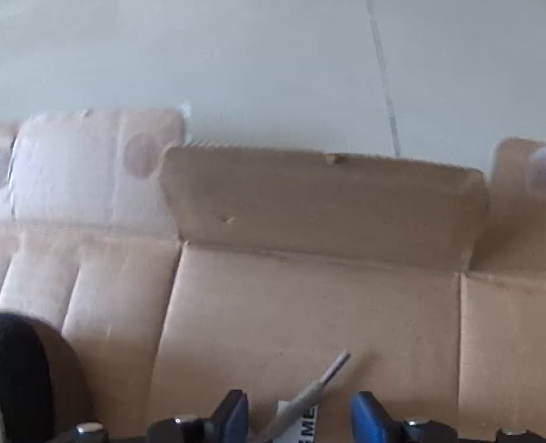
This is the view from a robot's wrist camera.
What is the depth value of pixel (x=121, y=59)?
That's 307 mm.

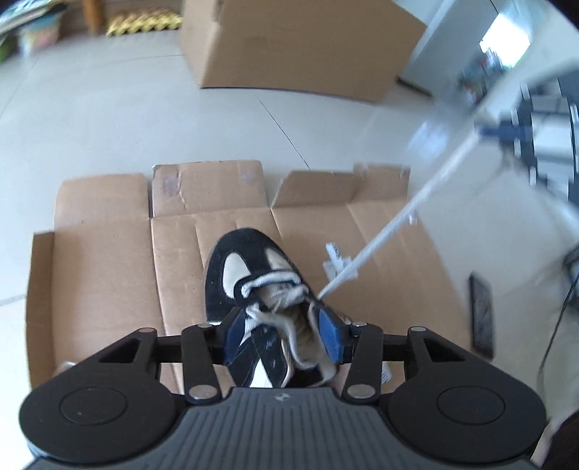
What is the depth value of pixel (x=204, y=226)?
That's 305 mm.

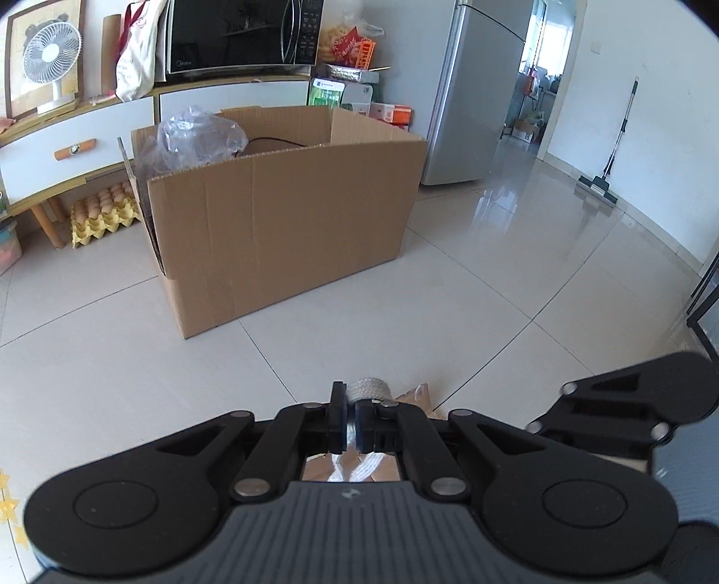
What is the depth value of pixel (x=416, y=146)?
That's 616 mm.

